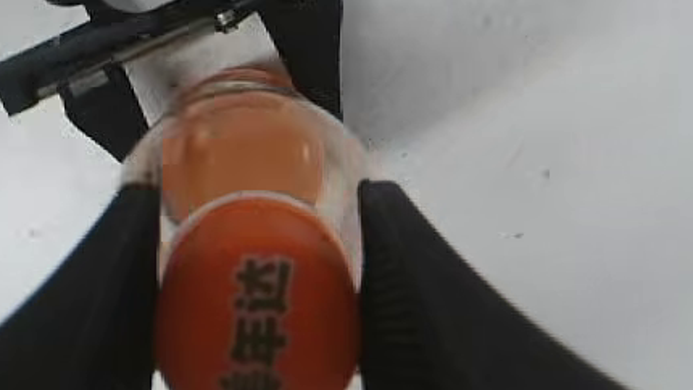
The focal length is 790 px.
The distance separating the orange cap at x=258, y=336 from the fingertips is 2.0 centimeters.
